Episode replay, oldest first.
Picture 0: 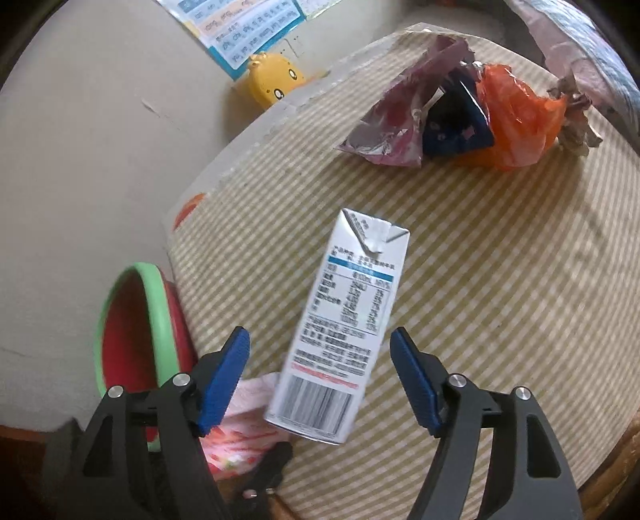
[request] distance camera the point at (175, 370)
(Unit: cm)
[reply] 17.7 cm.
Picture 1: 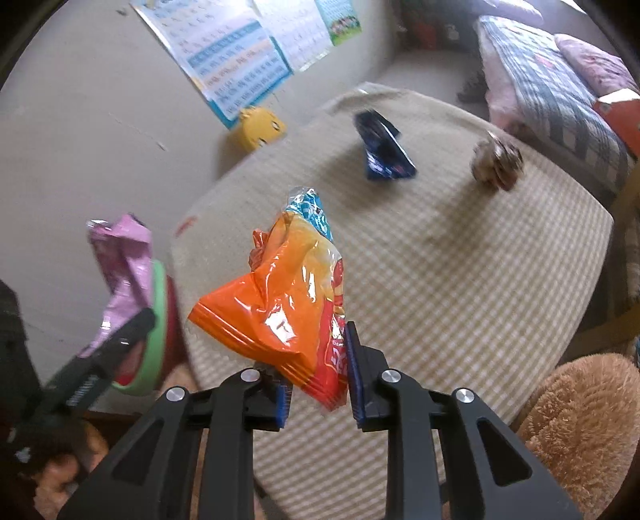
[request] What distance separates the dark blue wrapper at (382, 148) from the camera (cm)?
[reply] 27.4 cm.
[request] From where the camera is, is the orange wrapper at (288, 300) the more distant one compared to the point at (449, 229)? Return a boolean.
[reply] False
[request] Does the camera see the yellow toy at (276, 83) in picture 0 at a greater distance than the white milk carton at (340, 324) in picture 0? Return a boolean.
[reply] True
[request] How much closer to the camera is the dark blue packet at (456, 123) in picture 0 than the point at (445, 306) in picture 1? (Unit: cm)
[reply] 6.4 cm.
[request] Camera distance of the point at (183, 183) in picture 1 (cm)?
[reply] 59.5 cm.
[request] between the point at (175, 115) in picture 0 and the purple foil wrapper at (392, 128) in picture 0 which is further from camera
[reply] The point at (175, 115) in picture 0.
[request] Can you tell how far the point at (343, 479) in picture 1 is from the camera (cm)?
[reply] 16.1 cm.
